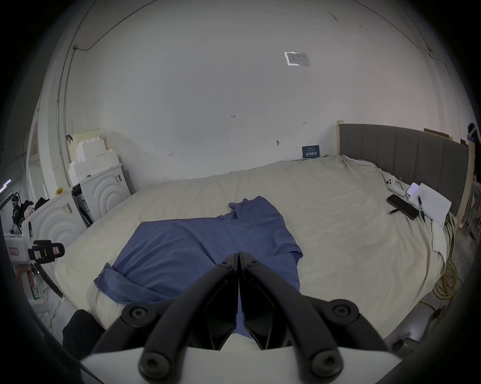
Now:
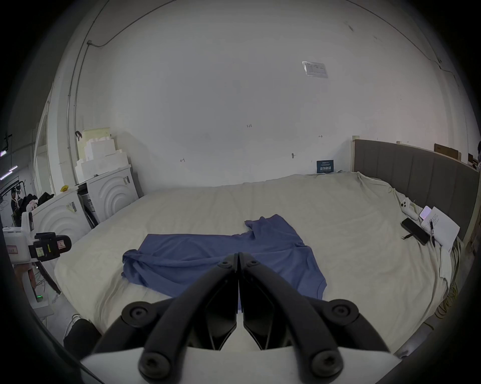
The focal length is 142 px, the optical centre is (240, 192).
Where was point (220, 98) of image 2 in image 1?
[204, 91]
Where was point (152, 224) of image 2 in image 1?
[144, 215]
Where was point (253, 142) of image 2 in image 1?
[237, 132]
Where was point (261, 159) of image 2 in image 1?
[247, 148]
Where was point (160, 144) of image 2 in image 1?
[148, 140]
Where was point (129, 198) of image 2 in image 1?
[122, 195]
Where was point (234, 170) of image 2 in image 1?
[221, 160]
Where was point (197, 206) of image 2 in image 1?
[186, 196]
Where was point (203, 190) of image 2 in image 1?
[191, 181]
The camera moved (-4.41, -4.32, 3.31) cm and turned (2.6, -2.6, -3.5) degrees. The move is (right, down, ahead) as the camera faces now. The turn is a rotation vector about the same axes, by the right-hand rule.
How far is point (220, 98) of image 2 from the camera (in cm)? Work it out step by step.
Same point in image 1: (204, 91)
Lens distortion: too large to triangulate
Estimated depth ≈ 101.0 cm
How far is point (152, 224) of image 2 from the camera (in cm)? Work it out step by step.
Same point in image 1: (144, 215)
Lens distortion: too large to triangulate
Estimated depth ≈ 64.9 cm
